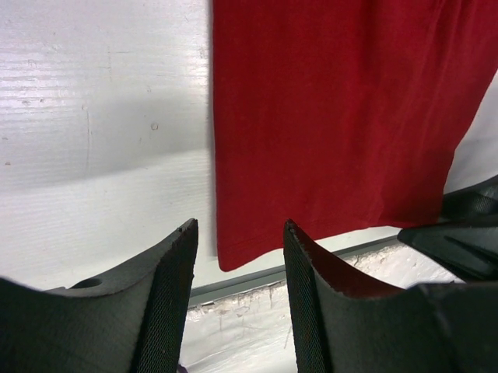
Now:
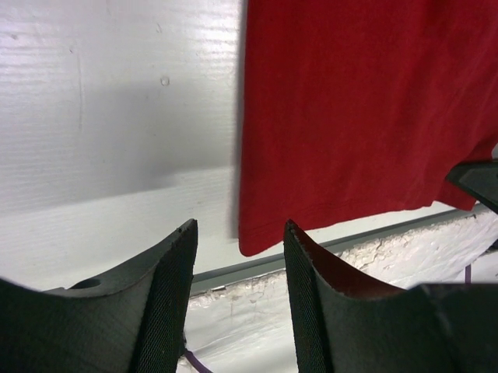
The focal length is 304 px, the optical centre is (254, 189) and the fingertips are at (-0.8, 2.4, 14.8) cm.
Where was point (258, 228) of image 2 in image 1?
[234, 245]
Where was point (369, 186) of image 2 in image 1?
[333, 208]
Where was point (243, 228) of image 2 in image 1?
[221, 246]
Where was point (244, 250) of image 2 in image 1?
[223, 266]
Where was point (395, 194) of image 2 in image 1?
[358, 214]
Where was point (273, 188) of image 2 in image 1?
[245, 209]
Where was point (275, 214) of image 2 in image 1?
[249, 232]
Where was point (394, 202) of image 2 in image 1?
[358, 221]
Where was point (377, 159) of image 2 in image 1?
[336, 184]
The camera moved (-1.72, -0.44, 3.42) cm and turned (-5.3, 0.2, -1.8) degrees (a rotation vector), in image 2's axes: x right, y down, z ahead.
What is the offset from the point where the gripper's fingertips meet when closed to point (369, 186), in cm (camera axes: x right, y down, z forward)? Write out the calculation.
Same point in image 1: (333, 208)
Lens distortion: small
With the camera's turn undone = (333, 208) rotated by (5.3, -0.2, 1.8) degrees = (332, 182)
Parallax in x = 332 - 369 = -37 px
Pixels from centre = 332 - 254 = 78 px
Depth = (focal length × move right - pixels from centre × move ahead) / parallax = (304 × (-1.72) - 78 × 3.42) / (-37) = (-522.88 - 266.76) / (-37) = -789.64 / (-37) = 21.3 cm
Right of the camera = (x - centre x) × depth / focal length = (369 - 254) × 21.3 / 304 = 8.1 cm
Down from the camera = (y - centre y) × depth / focal length = (186 - 189) × 21.3 / 304 = -0.2 cm
From the fingertips = (right, down, depth) - fingertips = (8.1, -0.2, 21.3) - (-0.8, 2.4, 14.8) = (8.9, -2.6, 6.5) cm
Between the fingers? no
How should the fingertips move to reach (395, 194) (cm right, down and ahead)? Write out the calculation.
Same point in image 1: (358, 214)
Lens distortion: small
With the camera's turn undone = (358, 214) rotated by (5.3, -0.2, 1.8) degrees = (356, 189)
Parallax in x = 356 - 395 = -39 px
Pixels from centre = 356 - 254 = 102 px
Depth = (focal length × move right - pixels from centre × move ahead) / parallax = (304 × (-1.72) - 102 × 3.42) / (-39) = (-522.88 - 348.84) / (-39) = -871.72 / (-39) = 22.4 cm
Right of the camera = (x - centre x) × depth / focal length = (395 - 254) × 22.4 / 304 = 10.4 cm
Down from the camera = (y - centre y) × depth / focal length = (194 - 189) × 22.4 / 304 = 0.4 cm
From the fingertips = (right, down, depth) - fingertips = (10.4, 0.4, 22.4) - (-0.8, 2.4, 14.8) = (11.2, -2.0, 7.6) cm
Between the fingers? no
